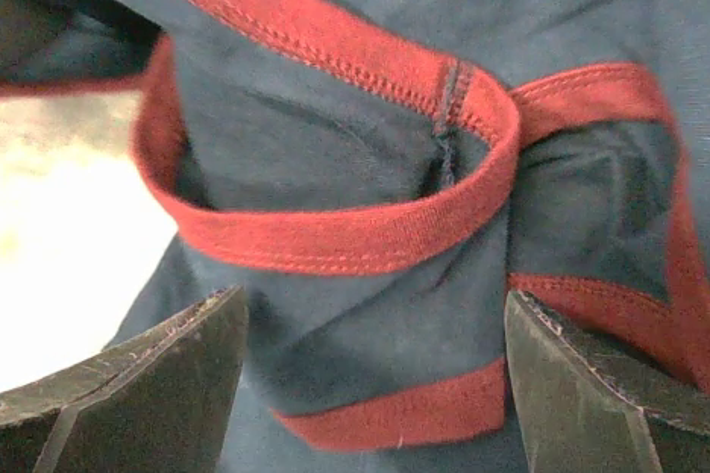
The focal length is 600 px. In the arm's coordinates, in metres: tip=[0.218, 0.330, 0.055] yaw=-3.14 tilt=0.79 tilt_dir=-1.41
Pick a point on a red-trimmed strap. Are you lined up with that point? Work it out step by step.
Red-trimmed strap: at (373, 240)
Spot straight below the gripper: (372, 307)
Gap right in the image ~ 0.003 m
Gap up in the image ~ 0.018 m
Image right, in the arm's axes = (cos(yaw), sin(yaw)) = (cos(-3.14), sin(-3.14)) = (-1.000, -0.002)
Image up, in the arm's axes = (-sin(yaw), cos(yaw)) = (0.002, -1.000)
Move = gap right * image right + gap up * image up = 0.003 * (-1.000, -0.002) + 0.018 * (0.002, -1.000) = (-0.003, -0.018) m
New position = tip + move = (0.218, 0.330) + (-0.003, -0.018) = (0.215, 0.312) m
Distance to move = sqrt((-0.003)**2 + (-0.018)**2) = 0.018 m
Lined up (within 0.02 m)? 0.018 < 0.02, so yes
